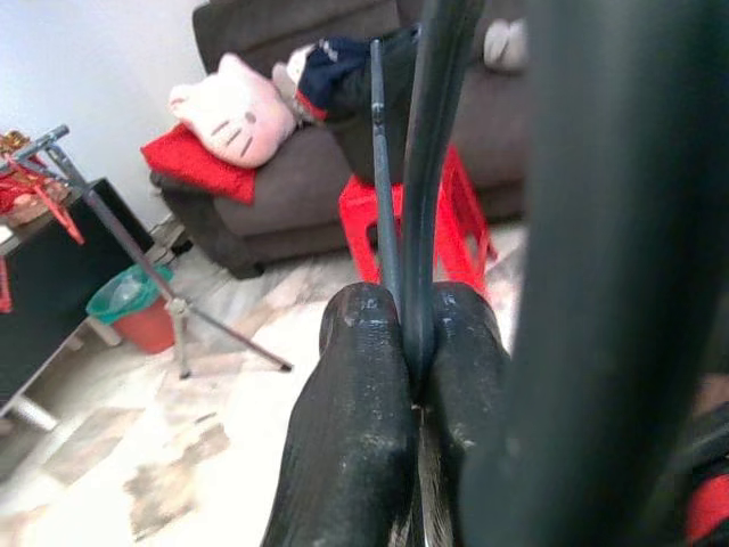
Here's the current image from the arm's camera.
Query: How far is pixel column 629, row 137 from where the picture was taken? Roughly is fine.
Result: roughly 52 mm
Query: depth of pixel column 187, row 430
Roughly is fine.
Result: roughly 1256 mm
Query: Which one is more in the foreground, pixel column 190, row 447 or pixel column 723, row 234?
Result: pixel column 723, row 234
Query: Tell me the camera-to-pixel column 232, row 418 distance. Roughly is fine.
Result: roughly 1227 mm
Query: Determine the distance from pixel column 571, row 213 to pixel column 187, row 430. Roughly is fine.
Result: roughly 1378 mm
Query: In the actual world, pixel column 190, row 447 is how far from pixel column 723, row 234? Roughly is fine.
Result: roughly 1338 mm
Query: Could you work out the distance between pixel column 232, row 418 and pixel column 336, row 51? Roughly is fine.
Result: roughly 937 mm
